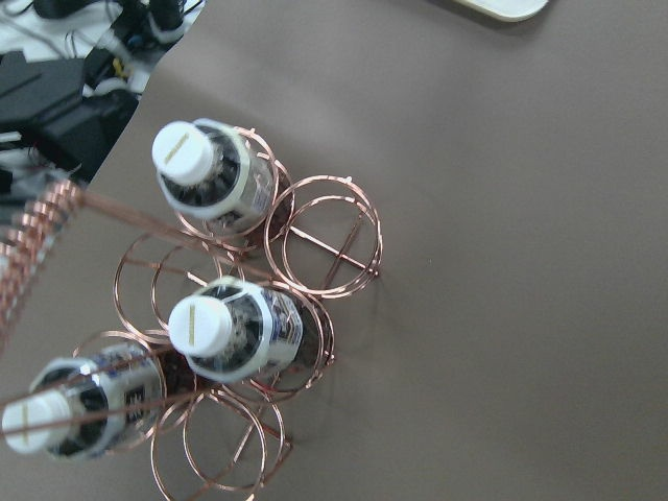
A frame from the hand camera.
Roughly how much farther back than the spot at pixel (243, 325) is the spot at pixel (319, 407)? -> 12.8 cm
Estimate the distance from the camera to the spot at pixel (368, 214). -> 46.6 cm
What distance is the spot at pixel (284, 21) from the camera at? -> 50.5 cm
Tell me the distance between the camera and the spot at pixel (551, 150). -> 45.6 cm
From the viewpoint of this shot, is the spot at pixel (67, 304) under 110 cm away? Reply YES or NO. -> YES
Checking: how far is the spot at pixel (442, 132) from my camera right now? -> 47.1 cm
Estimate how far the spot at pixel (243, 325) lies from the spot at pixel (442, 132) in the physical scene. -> 27.8 cm
